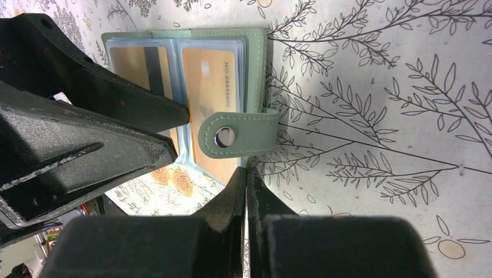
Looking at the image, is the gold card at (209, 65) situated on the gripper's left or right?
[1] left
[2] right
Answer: 1
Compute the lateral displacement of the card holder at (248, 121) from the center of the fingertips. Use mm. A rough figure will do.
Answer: Right 1 mm.
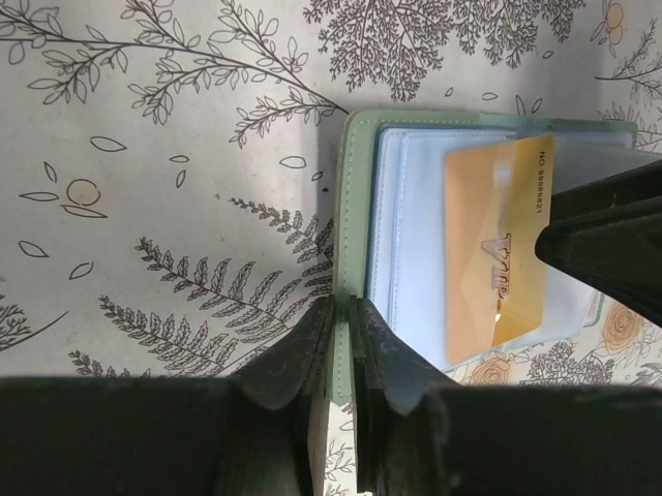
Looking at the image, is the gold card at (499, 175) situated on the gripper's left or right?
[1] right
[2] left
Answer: 1
